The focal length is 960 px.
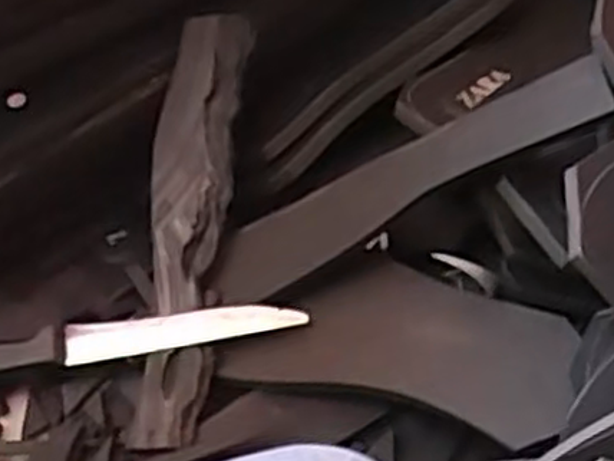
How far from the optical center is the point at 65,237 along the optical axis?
645mm

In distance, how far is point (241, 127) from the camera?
59.5 centimetres

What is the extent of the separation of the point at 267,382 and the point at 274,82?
0.626 feet

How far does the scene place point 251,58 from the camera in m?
0.60

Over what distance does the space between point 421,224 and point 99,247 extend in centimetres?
21.3

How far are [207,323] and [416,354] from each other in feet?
0.39

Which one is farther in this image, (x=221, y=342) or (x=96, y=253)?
(x=96, y=253)

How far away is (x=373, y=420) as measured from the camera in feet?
1.74

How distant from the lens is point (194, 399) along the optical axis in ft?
1.74

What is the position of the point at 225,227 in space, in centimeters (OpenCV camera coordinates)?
(-4.8, -0.2, 58.1)

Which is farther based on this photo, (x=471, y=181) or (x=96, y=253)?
(x=96, y=253)

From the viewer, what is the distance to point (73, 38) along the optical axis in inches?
22.97

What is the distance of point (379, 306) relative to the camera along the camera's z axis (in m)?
0.54

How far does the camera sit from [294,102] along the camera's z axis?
61.1 cm

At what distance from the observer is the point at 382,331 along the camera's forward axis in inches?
20.60

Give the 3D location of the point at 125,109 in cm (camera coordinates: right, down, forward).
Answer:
(-10.9, -7.3, 59.0)

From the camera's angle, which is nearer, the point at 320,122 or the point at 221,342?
the point at 221,342

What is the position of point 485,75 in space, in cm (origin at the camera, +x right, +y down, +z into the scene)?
(11.0, -9.5, 58.4)

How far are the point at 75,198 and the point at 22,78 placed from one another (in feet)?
0.31

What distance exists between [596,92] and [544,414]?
6.55 inches

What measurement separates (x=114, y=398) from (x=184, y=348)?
0.07 meters
